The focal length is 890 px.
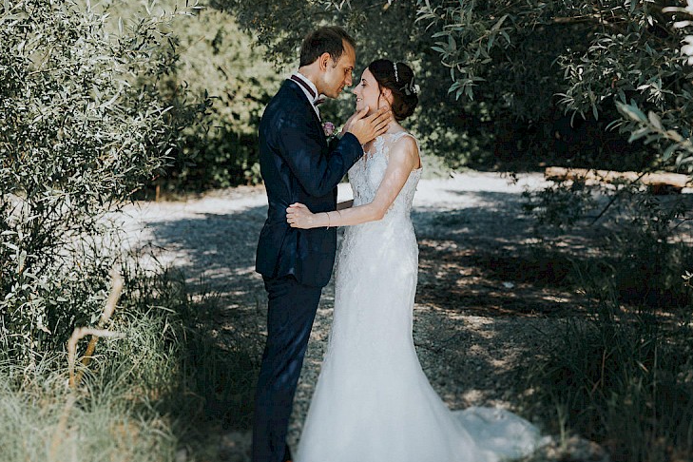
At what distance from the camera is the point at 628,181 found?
25.4 ft

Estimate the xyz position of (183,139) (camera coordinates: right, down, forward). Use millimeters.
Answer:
(-1096, -619, 6040)

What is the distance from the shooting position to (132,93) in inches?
249

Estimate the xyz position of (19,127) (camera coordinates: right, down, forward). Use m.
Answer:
(-1.96, -0.62, 5.38)

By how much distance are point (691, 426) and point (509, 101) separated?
3.58 metres

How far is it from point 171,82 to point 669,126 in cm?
1101

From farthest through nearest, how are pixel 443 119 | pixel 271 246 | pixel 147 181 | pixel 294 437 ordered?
1. pixel 443 119
2. pixel 147 181
3. pixel 294 437
4. pixel 271 246

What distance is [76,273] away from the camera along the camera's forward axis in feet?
19.4

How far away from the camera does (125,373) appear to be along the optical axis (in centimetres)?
504

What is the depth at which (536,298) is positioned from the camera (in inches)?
313

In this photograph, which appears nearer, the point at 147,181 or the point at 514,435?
the point at 514,435

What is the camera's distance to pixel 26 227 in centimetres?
557

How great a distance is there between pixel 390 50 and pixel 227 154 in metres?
9.24

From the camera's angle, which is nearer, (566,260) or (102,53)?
(102,53)

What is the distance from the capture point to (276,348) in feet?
13.6

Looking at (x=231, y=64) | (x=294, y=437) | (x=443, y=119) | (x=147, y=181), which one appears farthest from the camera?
(x=231, y=64)

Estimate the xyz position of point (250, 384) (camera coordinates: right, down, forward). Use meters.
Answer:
(-0.57, 0.90, 5.30)

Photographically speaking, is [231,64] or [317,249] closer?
[317,249]

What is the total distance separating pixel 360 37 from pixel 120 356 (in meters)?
3.86

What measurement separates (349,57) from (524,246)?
22.6 ft

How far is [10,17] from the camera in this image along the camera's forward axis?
4.90m

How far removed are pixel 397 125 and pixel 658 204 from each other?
3.85 meters

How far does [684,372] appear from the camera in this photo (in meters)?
4.92
